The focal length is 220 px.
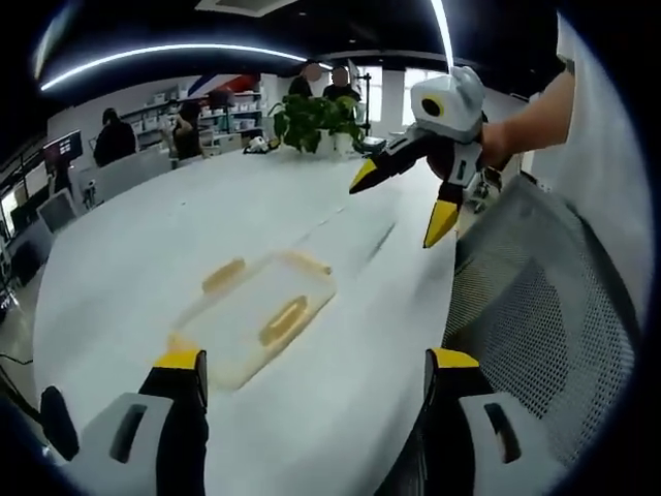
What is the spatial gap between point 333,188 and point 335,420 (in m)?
0.499

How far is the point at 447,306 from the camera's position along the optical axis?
22.8 cm

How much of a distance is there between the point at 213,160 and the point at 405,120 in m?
5.049

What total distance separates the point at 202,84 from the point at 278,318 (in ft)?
19.799

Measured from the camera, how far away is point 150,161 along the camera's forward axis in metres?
0.999

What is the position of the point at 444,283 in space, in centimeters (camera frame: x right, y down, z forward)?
(16.0, 4.6, 26.2)

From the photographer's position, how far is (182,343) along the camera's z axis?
17.5 centimetres

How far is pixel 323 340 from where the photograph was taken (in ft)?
0.643

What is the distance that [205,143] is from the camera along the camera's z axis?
237.6cm

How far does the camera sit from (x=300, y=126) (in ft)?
2.415

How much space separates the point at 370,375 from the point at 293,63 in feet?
20.578

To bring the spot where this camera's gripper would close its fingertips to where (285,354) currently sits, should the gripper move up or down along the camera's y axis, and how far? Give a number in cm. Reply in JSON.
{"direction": "down", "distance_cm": 4.5}

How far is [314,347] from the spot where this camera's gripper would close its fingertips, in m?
0.077

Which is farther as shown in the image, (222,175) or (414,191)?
(222,175)

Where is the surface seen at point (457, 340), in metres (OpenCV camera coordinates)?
(0.148, 0.102, 0.198)

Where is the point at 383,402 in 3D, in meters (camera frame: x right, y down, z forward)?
(0.048, 0.125, 0.143)

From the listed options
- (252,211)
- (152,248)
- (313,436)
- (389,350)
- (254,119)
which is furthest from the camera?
(254,119)

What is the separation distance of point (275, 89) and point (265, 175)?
224.82 inches

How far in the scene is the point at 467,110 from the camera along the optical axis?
0.517ft

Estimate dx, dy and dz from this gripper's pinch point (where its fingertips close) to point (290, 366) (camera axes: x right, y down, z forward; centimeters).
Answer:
(-2.8, 5.2, 4.7)

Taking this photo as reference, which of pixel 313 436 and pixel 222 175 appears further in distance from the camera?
pixel 222 175

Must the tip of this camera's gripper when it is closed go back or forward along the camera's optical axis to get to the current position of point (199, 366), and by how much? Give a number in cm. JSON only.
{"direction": "back", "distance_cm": 4.7}

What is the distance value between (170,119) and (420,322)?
11.499 feet

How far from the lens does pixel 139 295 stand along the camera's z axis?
8.63 inches

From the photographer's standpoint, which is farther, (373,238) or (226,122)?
(226,122)

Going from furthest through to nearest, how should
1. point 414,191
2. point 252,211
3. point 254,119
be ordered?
point 254,119 → point 414,191 → point 252,211

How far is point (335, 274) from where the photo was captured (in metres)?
0.275
